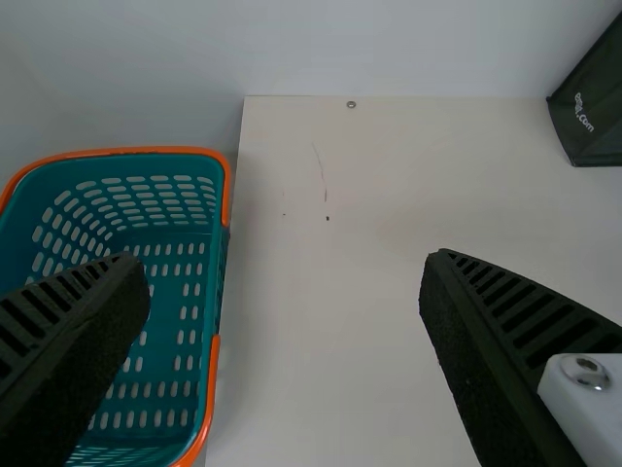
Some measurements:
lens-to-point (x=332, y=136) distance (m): 0.571
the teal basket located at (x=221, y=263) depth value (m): 0.438
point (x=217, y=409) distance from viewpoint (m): 0.401
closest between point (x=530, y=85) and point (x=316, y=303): point (x=316, y=303)
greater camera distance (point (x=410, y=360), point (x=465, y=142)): point (x=465, y=142)
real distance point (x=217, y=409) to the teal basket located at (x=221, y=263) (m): 0.156
